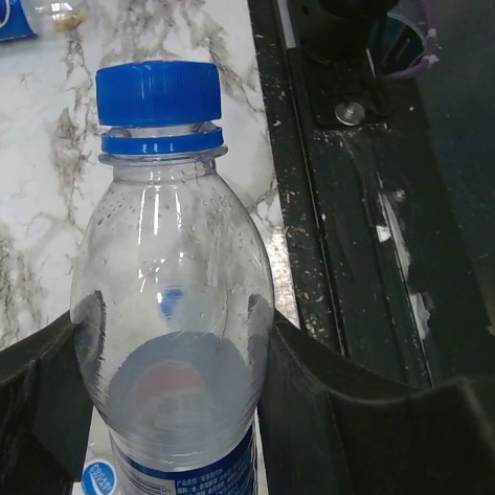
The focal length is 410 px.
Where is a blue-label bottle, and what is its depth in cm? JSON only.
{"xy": [173, 315], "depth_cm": 9.5}
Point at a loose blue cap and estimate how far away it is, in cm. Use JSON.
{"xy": [100, 480], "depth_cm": 29.3}
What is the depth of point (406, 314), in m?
0.346
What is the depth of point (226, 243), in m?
0.101
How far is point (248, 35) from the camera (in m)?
0.460
